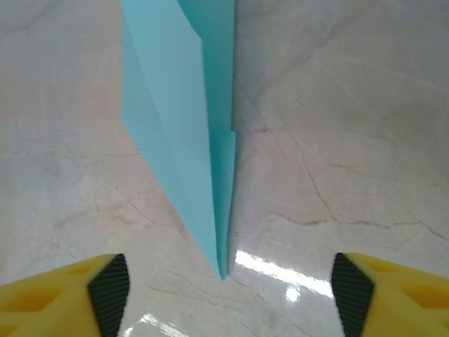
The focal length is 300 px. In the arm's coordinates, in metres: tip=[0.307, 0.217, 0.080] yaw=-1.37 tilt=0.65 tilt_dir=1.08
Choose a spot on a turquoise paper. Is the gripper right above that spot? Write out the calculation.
Turquoise paper: pixel (178, 27)
Spot straight below the gripper: (298, 216)
Gap right in the picture ≈ -0.048 m
Gap up in the picture ≈ 0.094 m
Picture right, in the arm's axes = (cos(yaw), sin(yaw)) = (cos(-1.37), sin(-1.37)) = (0.199, -0.980)
Picture up, in the arm's axes = (-sin(yaw), cos(yaw)) = (0.980, 0.199)
Move = gap right × picture right + gap up × picture up = -0.048 × (0.199, -0.980) + 0.094 × (0.980, 0.199) = (0.083, 0.066) m
Target = tip + move = (0.307, 0.217) + (0.083, 0.066) = (0.390, 0.283) m
Length of the move = √(0.083² + 0.066²) = 0.106 m
Lined up (within 0.02 m)? 0.106 ≥ 0.02, so no
